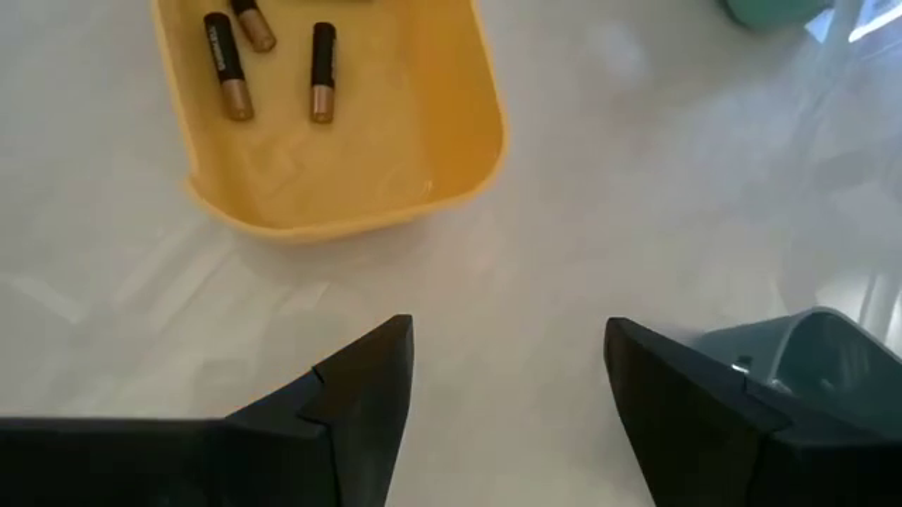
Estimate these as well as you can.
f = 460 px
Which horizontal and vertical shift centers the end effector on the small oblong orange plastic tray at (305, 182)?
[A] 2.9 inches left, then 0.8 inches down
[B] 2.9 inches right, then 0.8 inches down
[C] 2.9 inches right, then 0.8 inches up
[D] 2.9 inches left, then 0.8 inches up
[D]

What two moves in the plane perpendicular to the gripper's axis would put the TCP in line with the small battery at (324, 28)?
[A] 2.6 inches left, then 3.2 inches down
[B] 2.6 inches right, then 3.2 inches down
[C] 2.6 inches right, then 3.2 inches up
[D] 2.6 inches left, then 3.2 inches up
[D]

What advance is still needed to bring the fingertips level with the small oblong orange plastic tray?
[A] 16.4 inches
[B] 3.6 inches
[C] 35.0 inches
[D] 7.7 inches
[B]

